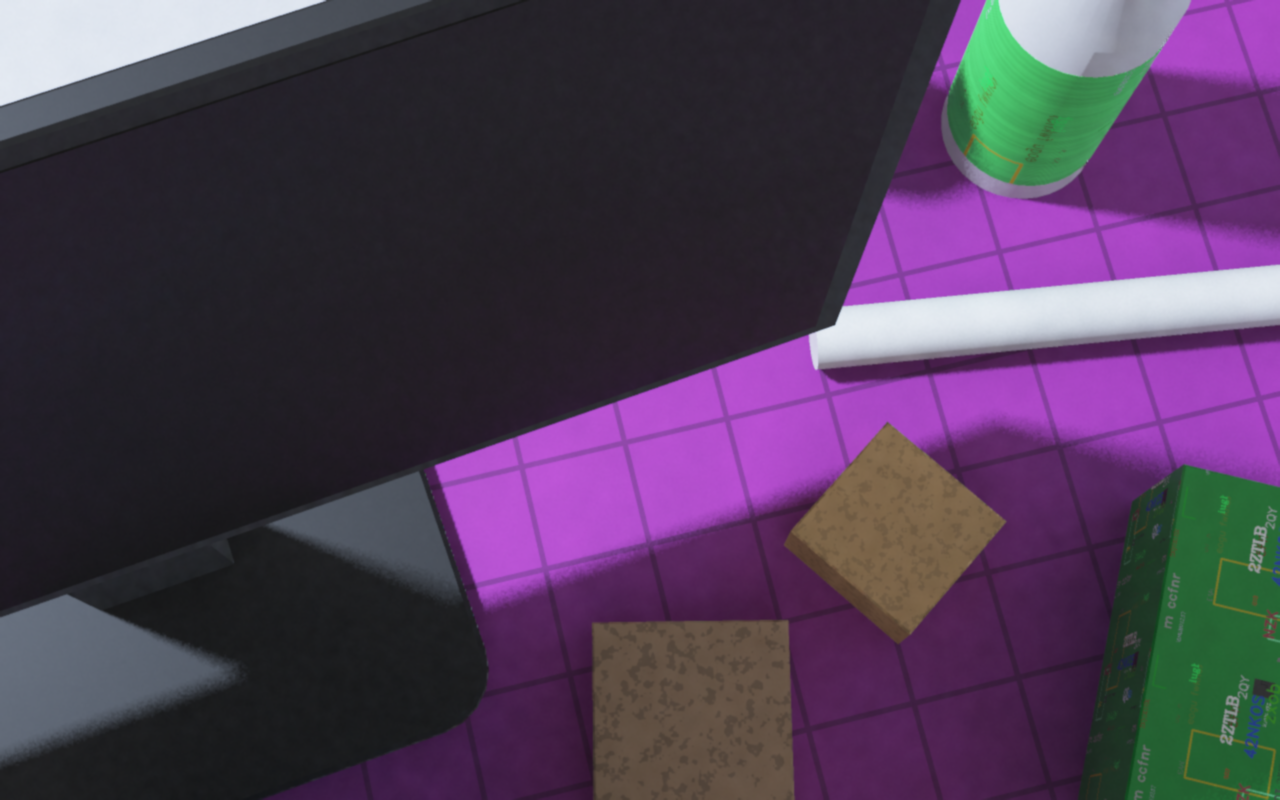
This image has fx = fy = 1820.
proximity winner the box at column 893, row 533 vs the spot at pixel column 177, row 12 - The box at column 893, row 533
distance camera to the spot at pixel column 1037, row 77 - 66.8 cm
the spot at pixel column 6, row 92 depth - 166.3 cm
